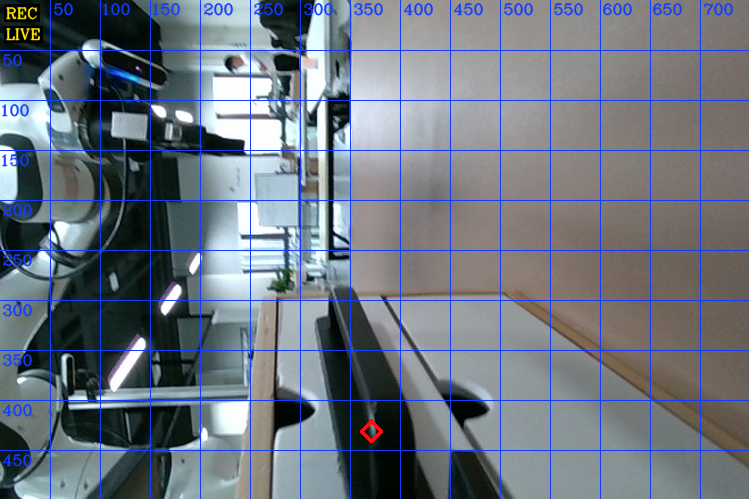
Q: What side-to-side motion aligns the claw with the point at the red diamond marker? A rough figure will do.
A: Estimate: 0.02 m to the right.
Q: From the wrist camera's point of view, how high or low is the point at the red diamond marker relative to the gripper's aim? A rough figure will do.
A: Go 0.01 m up.
